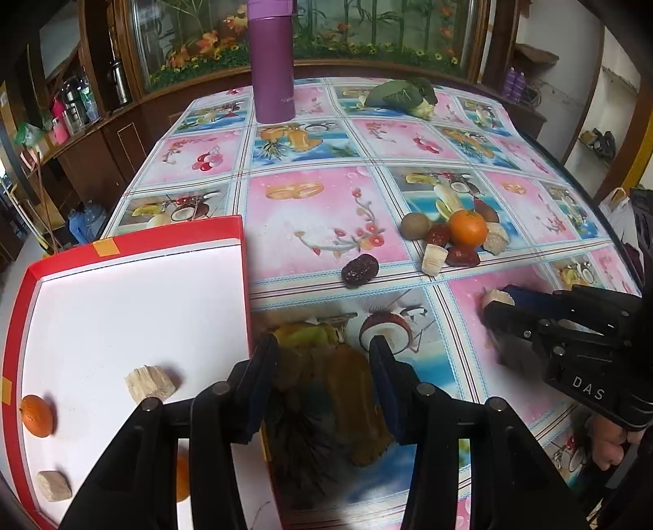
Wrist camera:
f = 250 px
Query: Distance to the spot at (376,96) exceeds distance to the spot at (179,419) by how much?
Options: 1.126 m | 0.288 m | 0.146 m | 0.570 m
Result: 0.288 m
Query: Distance to the spot at (504,195) exceeds distance to the spot at (323,251) by how much?
Options: 0.055 m | 0.164 m | 0.282 m | 0.095 m
Result: 0.055 m
Query: Distance to the spot at (382,91) exceeds distance to the spot at (178,309) by how much?
Options: 0.446 m | 0.203 m
Result: 0.203 m
